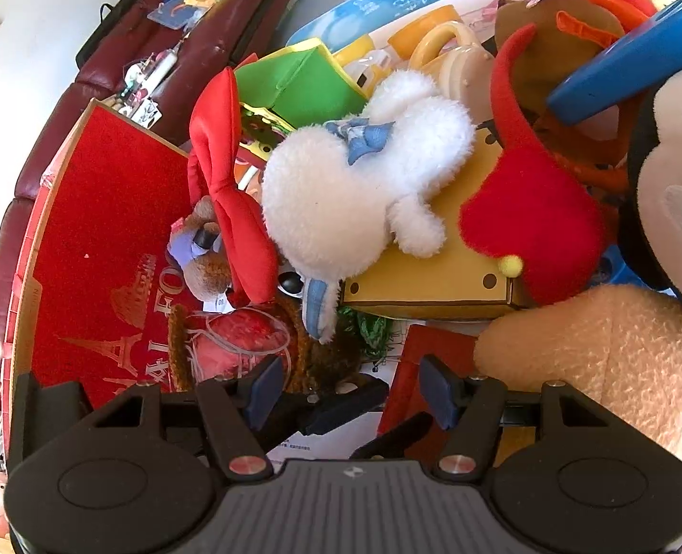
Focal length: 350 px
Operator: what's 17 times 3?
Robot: it's 51
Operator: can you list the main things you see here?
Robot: white plush toy, red bow, red pointy plush piece, yellow box, green toy, red box, couch, black gripper
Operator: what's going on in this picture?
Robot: a black gripper is reaching over a jumbled pile of stuffed animals and colorful toys in a red box, with a dark red couch in the background.
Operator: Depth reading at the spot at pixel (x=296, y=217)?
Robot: 158mm
